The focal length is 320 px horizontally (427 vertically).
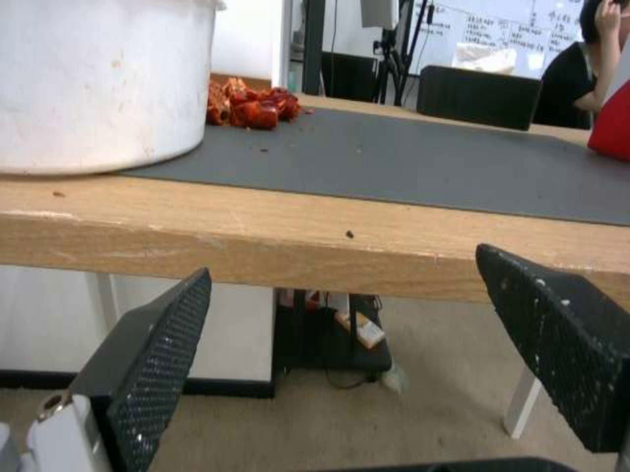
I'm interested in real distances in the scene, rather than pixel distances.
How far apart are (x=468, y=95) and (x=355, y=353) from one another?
0.755 metres

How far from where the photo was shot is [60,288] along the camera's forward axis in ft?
2.978

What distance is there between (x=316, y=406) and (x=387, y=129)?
2.625ft

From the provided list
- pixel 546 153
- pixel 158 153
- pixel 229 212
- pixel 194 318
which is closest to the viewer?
pixel 194 318

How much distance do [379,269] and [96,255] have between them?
147mm

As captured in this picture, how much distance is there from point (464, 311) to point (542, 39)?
1.984 m

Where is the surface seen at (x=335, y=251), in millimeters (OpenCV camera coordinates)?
(11, 4, 168)

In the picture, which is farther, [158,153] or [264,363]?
[264,363]

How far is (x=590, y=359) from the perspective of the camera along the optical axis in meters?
0.070

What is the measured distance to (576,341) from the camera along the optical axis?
7.4 centimetres

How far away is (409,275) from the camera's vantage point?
0.174 m

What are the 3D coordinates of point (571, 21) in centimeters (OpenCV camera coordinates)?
(193.9, -124.7, 238.4)

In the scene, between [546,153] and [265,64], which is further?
[265,64]

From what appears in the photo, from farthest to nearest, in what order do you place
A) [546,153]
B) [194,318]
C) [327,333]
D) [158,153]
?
[327,333] > [546,153] > [158,153] > [194,318]

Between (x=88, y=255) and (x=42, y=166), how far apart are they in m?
0.057

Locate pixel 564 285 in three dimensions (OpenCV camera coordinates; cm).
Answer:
(6.8, 0.9, 8.6)

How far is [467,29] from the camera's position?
2516mm

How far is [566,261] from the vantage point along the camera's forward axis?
0.593 ft

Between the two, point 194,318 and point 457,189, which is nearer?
point 194,318

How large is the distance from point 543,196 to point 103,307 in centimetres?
93.8

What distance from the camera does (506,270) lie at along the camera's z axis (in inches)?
3.98

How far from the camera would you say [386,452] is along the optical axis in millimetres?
961

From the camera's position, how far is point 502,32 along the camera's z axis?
2.484 meters
